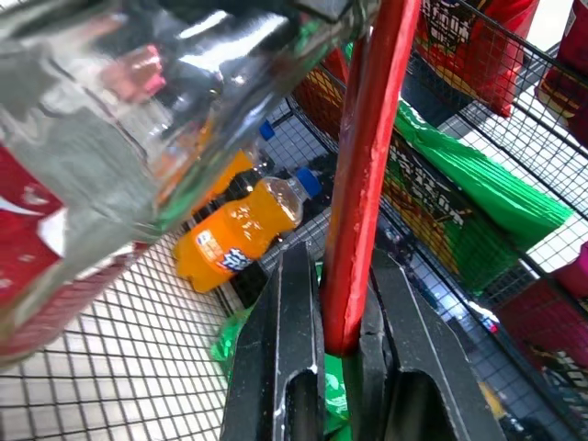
less depth (the spot at pixel (x=240, y=242) vs the spot at pixel (x=550, y=209))	spot at pixel (x=550, y=209)
less depth (the spot at pixel (x=547, y=342) vs the spot at pixel (x=345, y=239))	spot at pixel (x=345, y=239)
less depth (the spot at pixel (x=209, y=279) vs the spot at pixel (x=129, y=390))	spot at pixel (x=129, y=390)
the spot at pixel (x=203, y=280) depth (cm)	36.3
